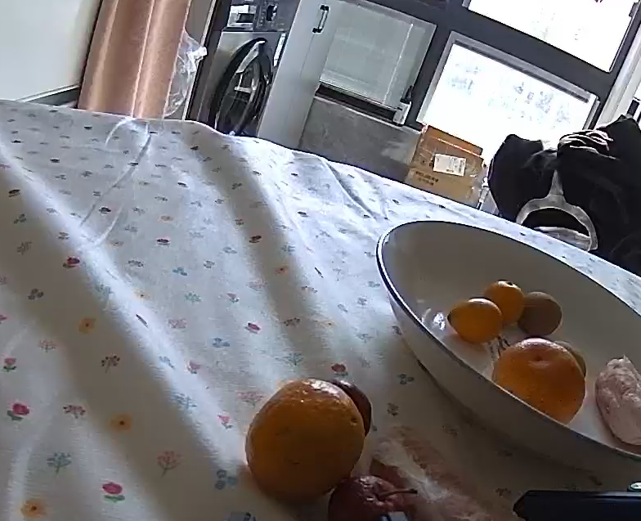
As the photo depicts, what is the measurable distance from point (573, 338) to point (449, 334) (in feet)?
0.338

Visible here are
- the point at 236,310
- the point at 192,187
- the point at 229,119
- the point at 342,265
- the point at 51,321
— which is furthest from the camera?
the point at 229,119

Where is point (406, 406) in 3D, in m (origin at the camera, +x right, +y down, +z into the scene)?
(0.038, 0.062, 0.257)

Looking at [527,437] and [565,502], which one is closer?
[565,502]

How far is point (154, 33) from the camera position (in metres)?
1.193

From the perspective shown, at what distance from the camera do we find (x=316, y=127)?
9.507 ft

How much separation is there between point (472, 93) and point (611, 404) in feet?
8.911

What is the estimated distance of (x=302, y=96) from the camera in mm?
2632

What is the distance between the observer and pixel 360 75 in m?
2.874

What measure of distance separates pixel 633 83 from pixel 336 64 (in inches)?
54.35

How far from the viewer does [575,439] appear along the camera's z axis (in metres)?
0.211

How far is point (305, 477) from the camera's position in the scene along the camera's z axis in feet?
0.576

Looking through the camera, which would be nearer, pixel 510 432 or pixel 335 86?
pixel 510 432

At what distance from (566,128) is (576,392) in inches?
108.73

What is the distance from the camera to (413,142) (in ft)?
9.110

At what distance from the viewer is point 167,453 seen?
18.7 centimetres

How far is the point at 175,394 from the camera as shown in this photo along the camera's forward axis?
0.206 meters

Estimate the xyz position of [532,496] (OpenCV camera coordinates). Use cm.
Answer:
(7.7, 8.2, 19.7)

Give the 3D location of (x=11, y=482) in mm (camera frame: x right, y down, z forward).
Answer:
(-94, 63, 157)

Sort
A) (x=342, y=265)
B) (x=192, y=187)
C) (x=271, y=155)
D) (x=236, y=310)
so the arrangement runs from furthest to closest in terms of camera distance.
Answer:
(x=271, y=155) > (x=192, y=187) > (x=342, y=265) > (x=236, y=310)

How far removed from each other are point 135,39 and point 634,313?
1.083 metres

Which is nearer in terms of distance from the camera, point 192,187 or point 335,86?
point 192,187

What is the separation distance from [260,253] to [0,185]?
15.3 cm
